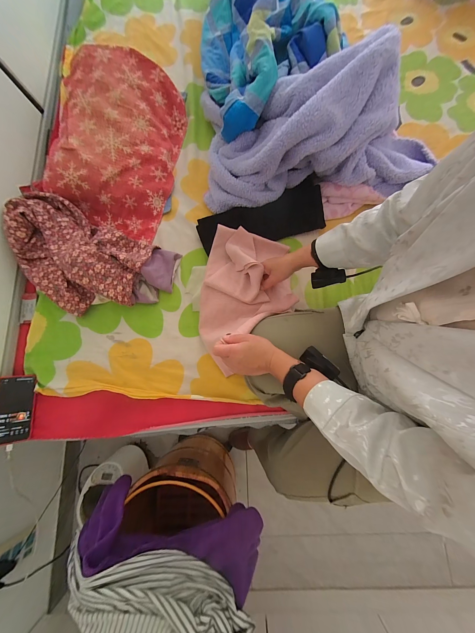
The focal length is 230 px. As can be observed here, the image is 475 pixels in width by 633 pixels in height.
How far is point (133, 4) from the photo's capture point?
0.850 metres

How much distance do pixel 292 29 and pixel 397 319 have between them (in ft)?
2.770

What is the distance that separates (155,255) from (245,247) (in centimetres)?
25.0

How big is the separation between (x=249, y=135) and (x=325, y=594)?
1570 mm

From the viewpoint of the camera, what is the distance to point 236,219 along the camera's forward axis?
670 millimetres

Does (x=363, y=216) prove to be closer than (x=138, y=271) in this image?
Yes

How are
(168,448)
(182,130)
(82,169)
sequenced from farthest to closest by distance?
1. (168,448)
2. (182,130)
3. (82,169)

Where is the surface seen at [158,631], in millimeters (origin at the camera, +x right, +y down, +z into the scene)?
(-150, 604, 438)

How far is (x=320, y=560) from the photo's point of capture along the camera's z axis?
963 mm

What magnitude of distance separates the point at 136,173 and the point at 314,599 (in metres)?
1.580

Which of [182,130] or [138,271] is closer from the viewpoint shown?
[138,271]

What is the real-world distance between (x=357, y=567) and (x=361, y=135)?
1.534m

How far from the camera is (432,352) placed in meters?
0.224

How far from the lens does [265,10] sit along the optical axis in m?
0.657

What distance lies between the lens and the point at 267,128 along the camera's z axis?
57.4 cm

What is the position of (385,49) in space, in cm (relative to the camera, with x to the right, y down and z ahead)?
(31.2, -56.2, 48.2)

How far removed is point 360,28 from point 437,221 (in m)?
1.197

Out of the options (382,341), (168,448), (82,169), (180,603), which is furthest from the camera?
(168,448)

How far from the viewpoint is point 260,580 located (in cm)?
91.5

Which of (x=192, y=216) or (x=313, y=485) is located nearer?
(x=313, y=485)

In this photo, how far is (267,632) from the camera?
2.448 feet

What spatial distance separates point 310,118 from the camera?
0.483 metres

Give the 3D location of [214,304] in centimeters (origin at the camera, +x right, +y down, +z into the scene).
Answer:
(-6.0, -3.0, 59.1)
